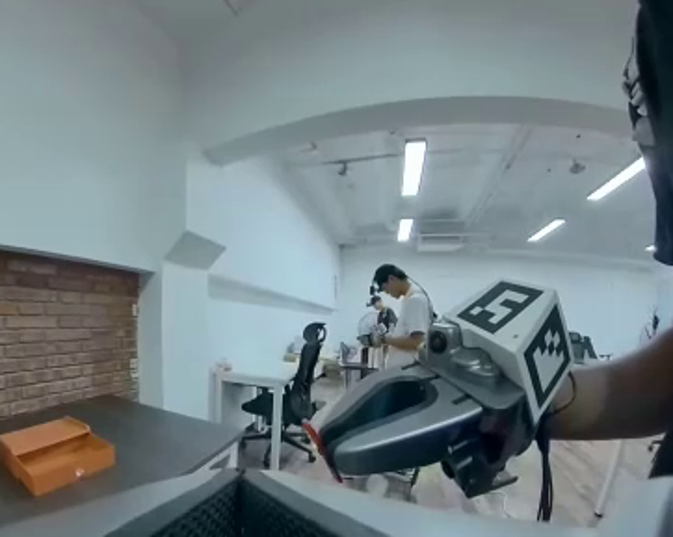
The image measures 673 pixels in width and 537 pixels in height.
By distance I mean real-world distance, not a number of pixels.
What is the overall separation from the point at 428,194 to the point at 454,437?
204.26 inches

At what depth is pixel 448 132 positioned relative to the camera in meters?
3.335

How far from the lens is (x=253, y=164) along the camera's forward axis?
2782 millimetres

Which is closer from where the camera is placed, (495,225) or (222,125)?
(222,125)

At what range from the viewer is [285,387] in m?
1.964

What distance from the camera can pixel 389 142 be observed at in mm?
3380

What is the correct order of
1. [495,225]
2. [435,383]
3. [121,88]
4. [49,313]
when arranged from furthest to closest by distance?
[495,225] → [121,88] → [49,313] → [435,383]

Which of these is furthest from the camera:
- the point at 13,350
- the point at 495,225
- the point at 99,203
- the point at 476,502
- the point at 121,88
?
the point at 495,225

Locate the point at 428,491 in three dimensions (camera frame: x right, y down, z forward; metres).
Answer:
(0.779, 1.524, 1.689)

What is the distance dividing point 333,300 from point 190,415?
463.4cm

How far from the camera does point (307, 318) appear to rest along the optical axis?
4677 mm

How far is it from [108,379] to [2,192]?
39.99 inches

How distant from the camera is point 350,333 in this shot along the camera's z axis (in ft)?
19.302

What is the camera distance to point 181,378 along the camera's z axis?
4.389 feet

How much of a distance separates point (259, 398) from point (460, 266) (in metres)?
5.242

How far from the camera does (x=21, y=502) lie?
19.7 centimetres

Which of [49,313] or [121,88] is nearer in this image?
[49,313]

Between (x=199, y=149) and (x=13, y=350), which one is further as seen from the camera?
(x=199, y=149)

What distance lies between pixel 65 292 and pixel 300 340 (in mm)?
3026

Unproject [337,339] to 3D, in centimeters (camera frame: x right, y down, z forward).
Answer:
(5.7, 146.7, 590.3)

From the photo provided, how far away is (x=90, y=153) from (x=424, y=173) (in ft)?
13.504

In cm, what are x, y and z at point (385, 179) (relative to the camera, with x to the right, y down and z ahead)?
(74.3, -130.7, 434.3)

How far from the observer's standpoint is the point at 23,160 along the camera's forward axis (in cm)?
64.2
